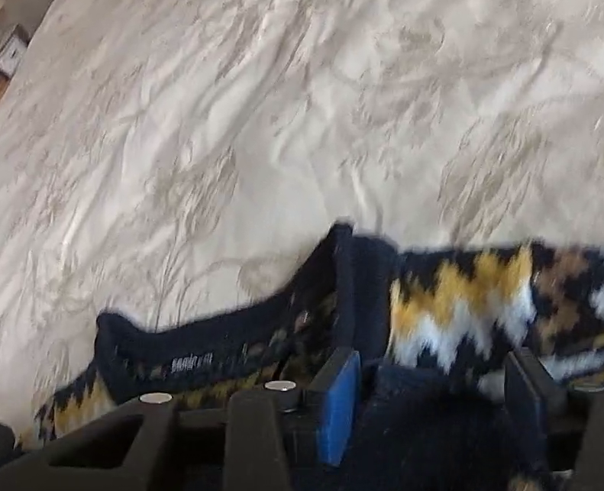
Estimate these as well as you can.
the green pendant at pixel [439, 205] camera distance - not found
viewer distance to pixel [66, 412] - 33.3 centimetres
